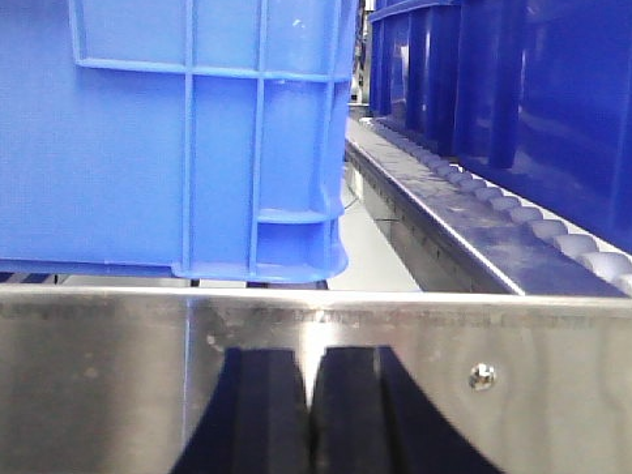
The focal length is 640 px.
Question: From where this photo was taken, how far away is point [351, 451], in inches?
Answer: about 3.4 in

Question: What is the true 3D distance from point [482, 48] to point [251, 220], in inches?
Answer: about 15.0 in

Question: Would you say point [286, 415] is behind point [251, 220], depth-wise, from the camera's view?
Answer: nope

